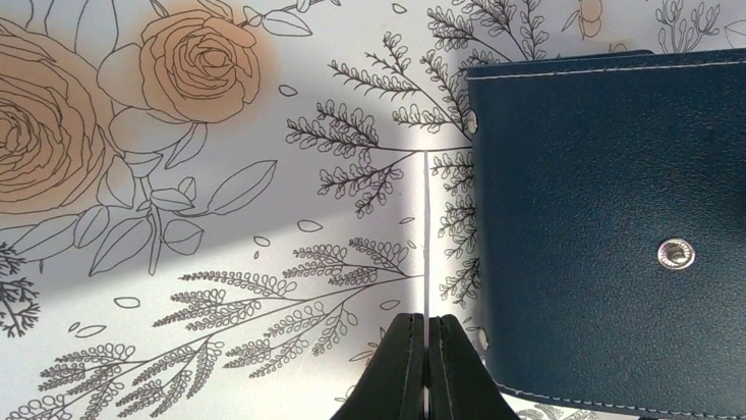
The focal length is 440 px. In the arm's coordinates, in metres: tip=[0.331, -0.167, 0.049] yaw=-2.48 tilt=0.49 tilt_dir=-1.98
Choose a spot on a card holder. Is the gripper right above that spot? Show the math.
Card holder: pixel (637, 146)
Spot straight below the gripper: (369, 267)
Gap right in the image ≈ 0.060 m
Gap up in the image ≈ 0.037 m
Image right, in the arm's axes = (cos(yaw), sin(yaw)) = (cos(-2.48), sin(-2.48)) = (-0.789, -0.614)
Image up, in the arm's axes = (-sin(yaw), cos(yaw)) = (0.614, -0.789)
Move = gap right × image right + gap up × image up = 0.060 × (-0.789, -0.614) + 0.037 × (0.614, -0.789) = (-0.025, -0.066) m
Goal = tip + move = (0.331, -0.167) + (-0.025, -0.066) = (0.306, -0.233) m
Length of the move = √((-0.025)² + (-0.066)²) = 0.071 m
Lined up (within 0.02 m)? 0.071 ≥ 0.02, so no
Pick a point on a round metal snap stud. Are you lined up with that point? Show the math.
Round metal snap stud: pixel (676, 253)
Spot straight below the gripper: (369, 267)
Gap right in the image ≈ 0.070 m
Gap up in the image ≈ 0.009 m
Image right, in the arm's axes = (cos(yaw), sin(yaw)) = (cos(-2.48), sin(-2.48)) = (-0.789, -0.614)
Image up, in the arm's axes = (-sin(yaw), cos(yaw)) = (0.614, -0.789)
Move = gap right × image right + gap up × image up = 0.070 × (-0.789, -0.614) + 0.009 × (0.614, -0.789) = (-0.050, -0.050) m
Goal = tip + move = (0.331, -0.167) + (-0.050, -0.050) = (0.281, -0.217) m
Length of the move = √((-0.050)² + (-0.050)²) = 0.071 m
Lined up (within 0.02 m)? 0.071 ≥ 0.02, so no
